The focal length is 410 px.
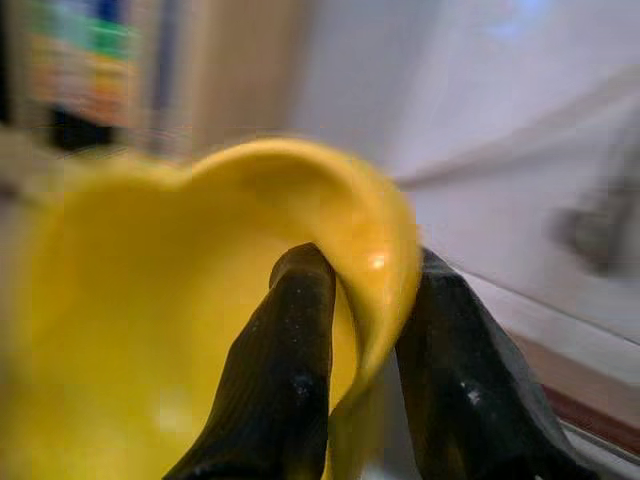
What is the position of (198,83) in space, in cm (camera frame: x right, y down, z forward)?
(-6.8, -8.5, 22.7)

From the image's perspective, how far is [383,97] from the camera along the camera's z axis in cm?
35.0

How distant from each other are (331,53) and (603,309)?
319 mm

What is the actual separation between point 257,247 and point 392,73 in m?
0.285

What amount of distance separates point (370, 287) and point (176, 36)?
8.00 inches

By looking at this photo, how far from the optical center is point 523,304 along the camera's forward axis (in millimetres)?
354

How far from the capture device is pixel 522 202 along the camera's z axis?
32.9 centimetres

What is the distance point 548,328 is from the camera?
352 millimetres

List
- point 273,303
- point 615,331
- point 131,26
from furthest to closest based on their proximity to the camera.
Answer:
point 615,331, point 131,26, point 273,303

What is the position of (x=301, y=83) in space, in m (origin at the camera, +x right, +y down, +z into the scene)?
(-0.016, -0.139, 0.372)

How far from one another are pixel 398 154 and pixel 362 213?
29.6 cm

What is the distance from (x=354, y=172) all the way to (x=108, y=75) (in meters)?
0.220

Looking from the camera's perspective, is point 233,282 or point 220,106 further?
point 220,106

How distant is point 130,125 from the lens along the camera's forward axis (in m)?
0.240

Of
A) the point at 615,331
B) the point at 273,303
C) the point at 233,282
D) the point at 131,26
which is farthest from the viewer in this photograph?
the point at 615,331

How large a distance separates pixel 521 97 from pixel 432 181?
0.093 metres

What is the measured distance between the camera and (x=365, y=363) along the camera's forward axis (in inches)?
2.73

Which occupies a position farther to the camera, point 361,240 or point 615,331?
point 615,331

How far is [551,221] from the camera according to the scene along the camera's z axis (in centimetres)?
32.6

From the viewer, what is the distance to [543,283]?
34.3 cm

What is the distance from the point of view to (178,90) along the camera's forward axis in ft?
0.741

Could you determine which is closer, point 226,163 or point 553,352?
point 226,163

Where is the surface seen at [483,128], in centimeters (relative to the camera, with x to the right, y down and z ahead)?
(13.4, -8.6, 32.5)
